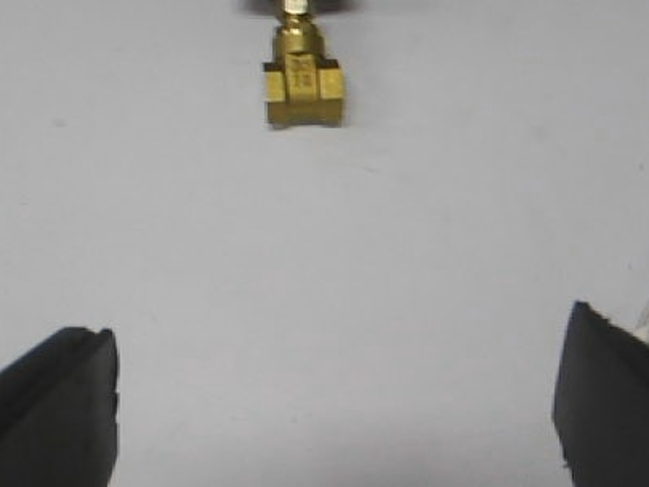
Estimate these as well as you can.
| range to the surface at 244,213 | 34.0 cm |
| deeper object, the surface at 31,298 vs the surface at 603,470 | the surface at 31,298 |
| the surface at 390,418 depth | 31.6 cm |
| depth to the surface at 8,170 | 34.1 cm |
